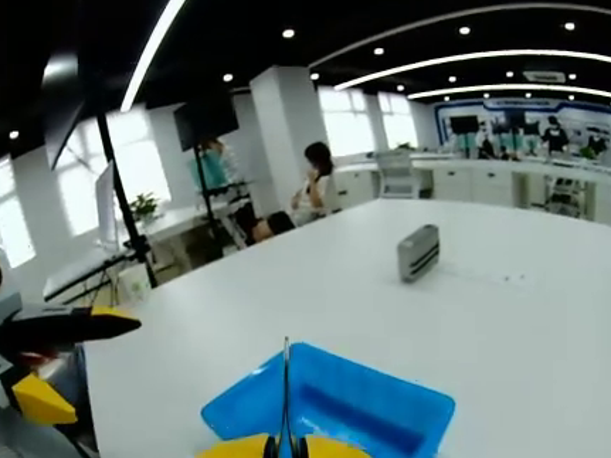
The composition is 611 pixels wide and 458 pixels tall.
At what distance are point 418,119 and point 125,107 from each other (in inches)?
230.04

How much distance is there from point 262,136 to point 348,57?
1.944 metres

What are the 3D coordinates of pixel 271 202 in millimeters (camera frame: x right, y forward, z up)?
(-554, 4930, 452)

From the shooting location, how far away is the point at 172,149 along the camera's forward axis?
407.3 centimetres

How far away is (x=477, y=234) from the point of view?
63.5 cm

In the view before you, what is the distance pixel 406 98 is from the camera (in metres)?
6.391

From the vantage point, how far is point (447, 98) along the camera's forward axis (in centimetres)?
588.5

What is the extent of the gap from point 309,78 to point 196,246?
3.046 metres

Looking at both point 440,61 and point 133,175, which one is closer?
point 133,175

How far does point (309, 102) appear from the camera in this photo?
4.162 m

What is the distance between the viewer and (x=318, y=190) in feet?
7.505

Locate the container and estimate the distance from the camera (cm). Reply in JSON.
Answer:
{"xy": [335, 410], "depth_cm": 23.3}

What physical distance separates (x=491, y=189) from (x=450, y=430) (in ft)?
8.337

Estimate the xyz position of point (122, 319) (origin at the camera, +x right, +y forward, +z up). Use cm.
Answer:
(-15.4, 21.0, -7.1)

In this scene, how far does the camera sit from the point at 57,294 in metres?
0.537

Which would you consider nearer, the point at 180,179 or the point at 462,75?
the point at 180,179

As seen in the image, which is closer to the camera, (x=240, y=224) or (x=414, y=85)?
(x=240, y=224)

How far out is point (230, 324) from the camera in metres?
0.439
